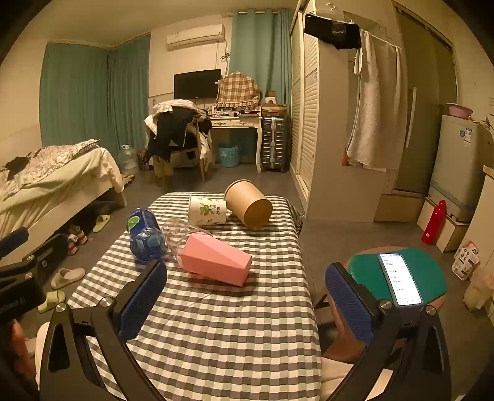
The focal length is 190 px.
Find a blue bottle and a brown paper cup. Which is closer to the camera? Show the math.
Blue bottle: pixel (144, 236), depth: about 29.1 cm
Brown paper cup: pixel (248, 204), depth: about 38.5 cm
Compare the depths: 29.1 < 38.5
Closer to the camera: blue bottle
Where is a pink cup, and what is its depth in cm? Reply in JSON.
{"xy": [215, 261], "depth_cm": 25.9}
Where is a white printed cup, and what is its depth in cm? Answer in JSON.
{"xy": [207, 210], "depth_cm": 39.9}
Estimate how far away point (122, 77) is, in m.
2.33
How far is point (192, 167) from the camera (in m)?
2.54
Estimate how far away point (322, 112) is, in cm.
103.1
